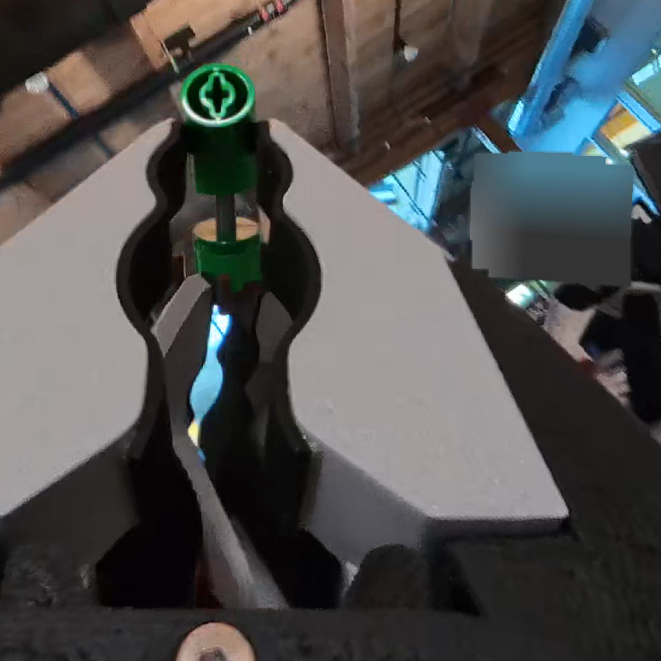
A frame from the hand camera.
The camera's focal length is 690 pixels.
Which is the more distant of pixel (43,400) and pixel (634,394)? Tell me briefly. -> Pixel (634,394), I'd say.
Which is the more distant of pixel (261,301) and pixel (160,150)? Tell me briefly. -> Pixel (261,301), I'd say.
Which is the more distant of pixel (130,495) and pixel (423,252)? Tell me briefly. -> Pixel (423,252), I'd say.
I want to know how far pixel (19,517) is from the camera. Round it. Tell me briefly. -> Maybe 0.07 m.
